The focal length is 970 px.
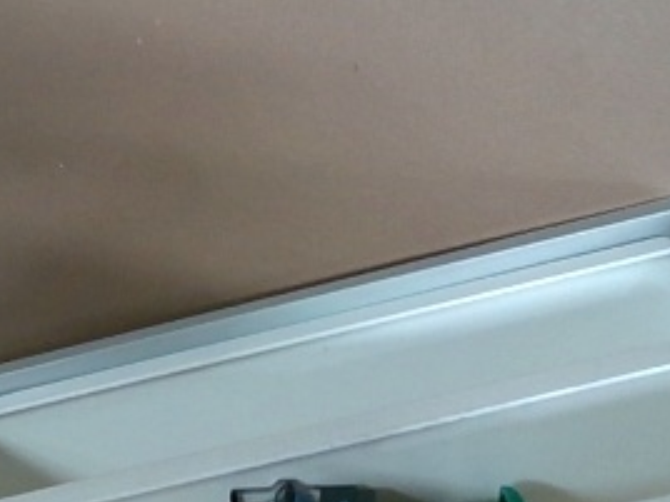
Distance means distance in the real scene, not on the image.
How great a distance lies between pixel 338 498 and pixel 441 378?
73mm

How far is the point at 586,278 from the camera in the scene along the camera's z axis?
30.8cm

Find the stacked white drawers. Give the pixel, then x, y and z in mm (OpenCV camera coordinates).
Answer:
(503, 413), at (42, 41, 249)

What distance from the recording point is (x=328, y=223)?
1.066 feet

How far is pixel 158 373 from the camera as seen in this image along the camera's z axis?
1.037 feet

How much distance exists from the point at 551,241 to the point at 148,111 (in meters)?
0.14

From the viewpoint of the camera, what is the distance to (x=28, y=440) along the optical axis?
0.32 metres

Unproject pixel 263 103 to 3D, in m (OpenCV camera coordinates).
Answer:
(-0.023, -0.047, 0.309)

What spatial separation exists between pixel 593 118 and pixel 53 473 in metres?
0.21

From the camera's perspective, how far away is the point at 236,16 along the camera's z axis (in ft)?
0.98

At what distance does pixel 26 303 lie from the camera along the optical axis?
332mm

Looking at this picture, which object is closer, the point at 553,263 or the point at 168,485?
the point at 168,485

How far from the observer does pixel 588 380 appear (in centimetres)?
24.9

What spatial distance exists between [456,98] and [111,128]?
0.11m

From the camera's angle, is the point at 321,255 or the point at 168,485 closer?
the point at 168,485

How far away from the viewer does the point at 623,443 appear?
0.826ft

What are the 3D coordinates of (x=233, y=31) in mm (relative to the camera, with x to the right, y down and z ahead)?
(-32, -69, 300)

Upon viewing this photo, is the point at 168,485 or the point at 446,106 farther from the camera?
the point at 446,106
